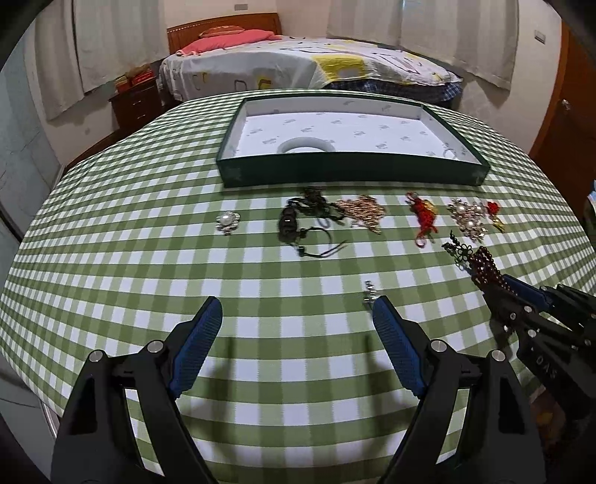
Input: Find the pearl brooch and give the pixel. Format: JSON
Output: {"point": [227, 221]}
Input: Locate a green tray and estimate the distance from the camera (cm). Format: JSON
Output: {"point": [351, 173], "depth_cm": 21.9}
